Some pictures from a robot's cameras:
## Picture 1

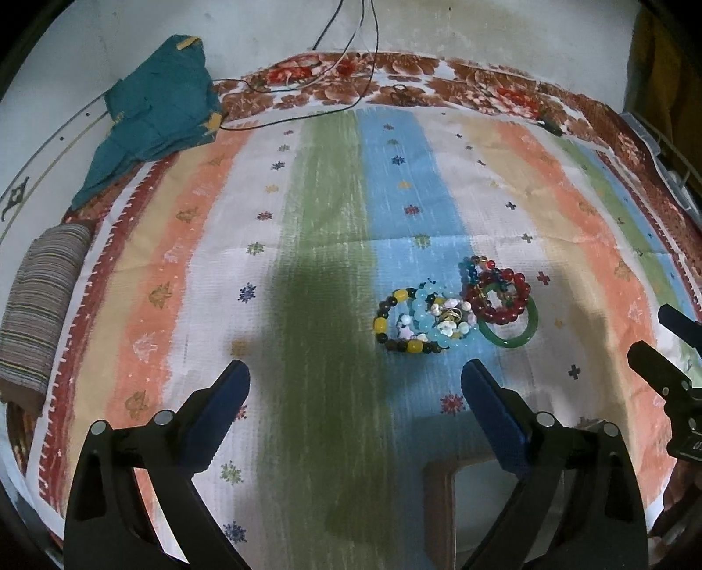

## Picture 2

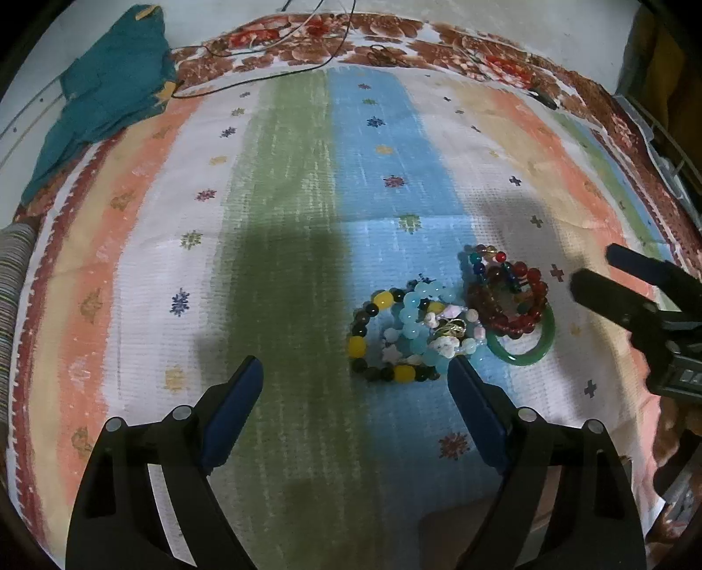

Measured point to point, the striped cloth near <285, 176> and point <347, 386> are 0.198m apart.
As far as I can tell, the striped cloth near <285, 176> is 0.240m from the camera.
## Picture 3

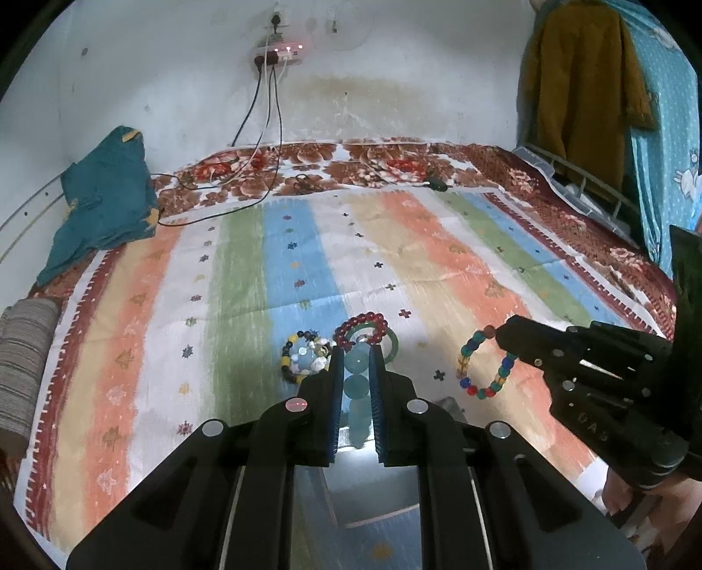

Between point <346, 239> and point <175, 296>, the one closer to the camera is point <175, 296>.
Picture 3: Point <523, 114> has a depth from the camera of 0.943m.
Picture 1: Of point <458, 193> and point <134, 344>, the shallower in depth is point <134, 344>.
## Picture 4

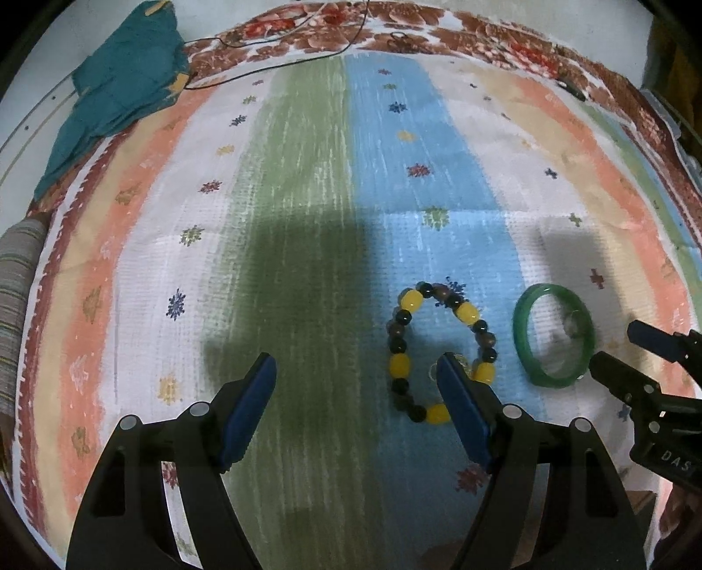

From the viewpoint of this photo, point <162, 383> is 0.137m away.
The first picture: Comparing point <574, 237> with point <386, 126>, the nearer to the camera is point <574, 237>.
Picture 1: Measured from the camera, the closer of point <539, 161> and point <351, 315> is point <351, 315>.
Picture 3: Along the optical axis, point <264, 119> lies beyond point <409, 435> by 0.721m.
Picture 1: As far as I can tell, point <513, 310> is 0.231m from the camera.
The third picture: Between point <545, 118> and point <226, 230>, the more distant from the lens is point <545, 118>.
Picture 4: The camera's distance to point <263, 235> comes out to 0.184m.
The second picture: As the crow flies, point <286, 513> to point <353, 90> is 0.492m.
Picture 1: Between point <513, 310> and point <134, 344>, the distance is 0.412m.
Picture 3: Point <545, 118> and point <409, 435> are 1.348m apart.
